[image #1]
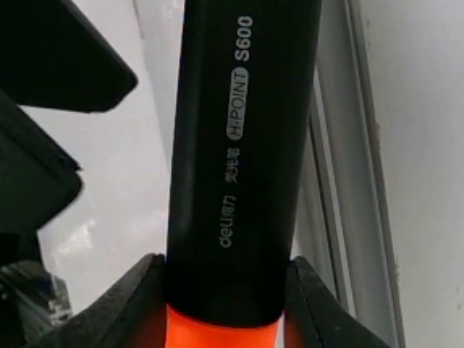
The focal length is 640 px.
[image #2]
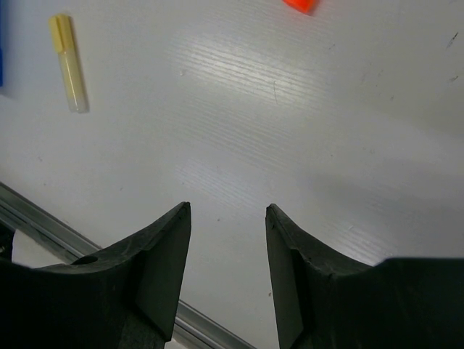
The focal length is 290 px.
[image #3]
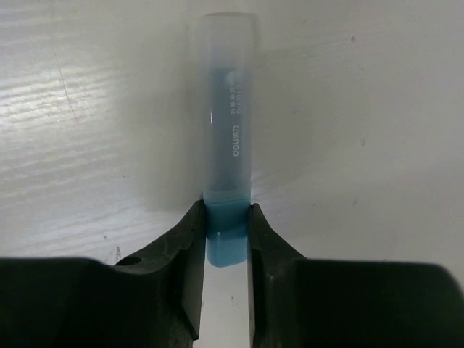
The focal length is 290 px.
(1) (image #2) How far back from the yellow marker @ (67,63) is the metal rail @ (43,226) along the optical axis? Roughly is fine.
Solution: 11 centimeters
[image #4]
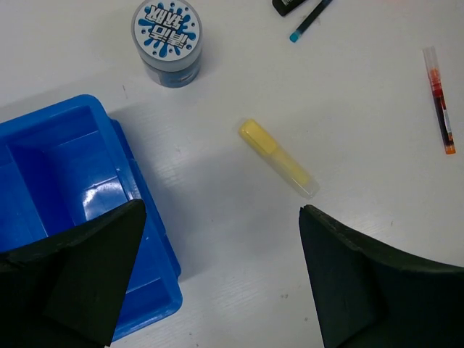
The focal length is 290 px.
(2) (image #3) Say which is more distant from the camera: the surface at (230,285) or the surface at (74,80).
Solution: the surface at (230,285)
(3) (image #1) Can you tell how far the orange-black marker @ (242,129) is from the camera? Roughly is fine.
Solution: 12 centimeters
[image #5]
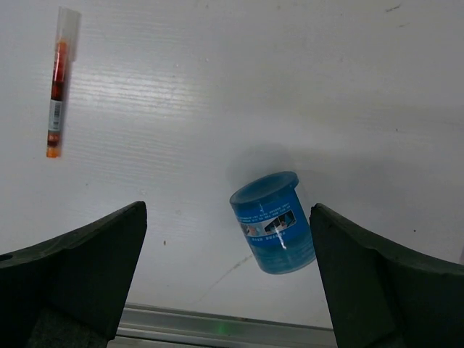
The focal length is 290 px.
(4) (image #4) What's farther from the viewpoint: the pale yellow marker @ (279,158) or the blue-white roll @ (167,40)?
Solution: the pale yellow marker
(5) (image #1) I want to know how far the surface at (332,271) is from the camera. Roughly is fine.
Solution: 32 centimeters
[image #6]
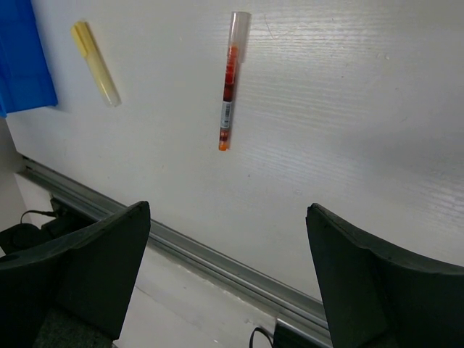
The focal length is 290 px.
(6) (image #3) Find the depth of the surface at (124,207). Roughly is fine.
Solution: 14 centimeters
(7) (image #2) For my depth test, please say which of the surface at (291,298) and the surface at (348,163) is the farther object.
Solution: the surface at (348,163)
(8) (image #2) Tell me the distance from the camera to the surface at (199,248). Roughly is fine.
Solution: 35 centimeters
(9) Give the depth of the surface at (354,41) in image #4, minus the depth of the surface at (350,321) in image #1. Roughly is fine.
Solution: 25 centimeters
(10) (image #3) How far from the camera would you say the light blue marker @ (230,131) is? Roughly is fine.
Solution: 13 centimeters
